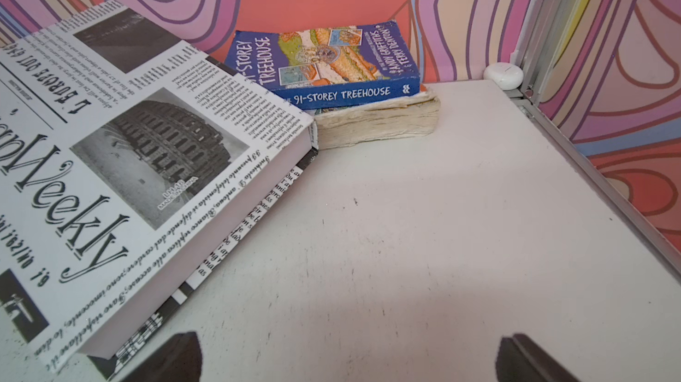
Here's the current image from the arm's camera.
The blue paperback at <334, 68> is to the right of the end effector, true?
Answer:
nope
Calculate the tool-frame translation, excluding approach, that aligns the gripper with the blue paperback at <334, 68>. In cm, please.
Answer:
left by 2.4 cm, up by 3.7 cm
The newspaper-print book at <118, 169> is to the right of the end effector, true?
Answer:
nope
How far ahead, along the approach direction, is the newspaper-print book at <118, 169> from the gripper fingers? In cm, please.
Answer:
11.2 cm
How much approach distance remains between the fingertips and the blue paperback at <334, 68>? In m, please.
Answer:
0.271 m
